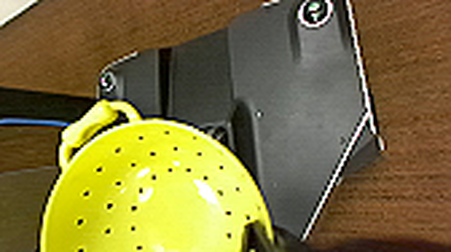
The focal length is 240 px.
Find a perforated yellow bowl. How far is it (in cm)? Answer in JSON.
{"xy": [157, 191], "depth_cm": 14.8}
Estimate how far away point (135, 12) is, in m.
0.93
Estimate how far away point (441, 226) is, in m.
0.56
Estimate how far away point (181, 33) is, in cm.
83.0
